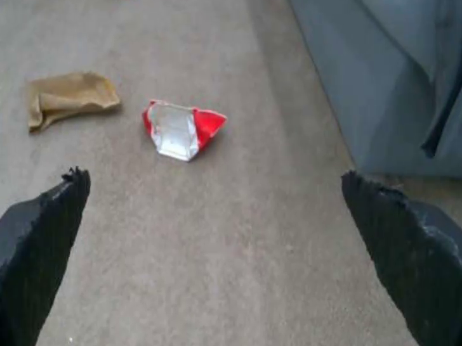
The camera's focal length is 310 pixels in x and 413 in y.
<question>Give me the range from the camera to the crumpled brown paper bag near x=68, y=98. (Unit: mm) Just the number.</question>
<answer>602</answer>
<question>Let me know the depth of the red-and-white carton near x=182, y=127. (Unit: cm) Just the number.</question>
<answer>55</answer>
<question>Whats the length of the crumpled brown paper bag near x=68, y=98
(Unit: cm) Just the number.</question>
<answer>16</answer>
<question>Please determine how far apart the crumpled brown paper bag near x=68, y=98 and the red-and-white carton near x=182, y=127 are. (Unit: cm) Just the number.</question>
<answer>24</answer>
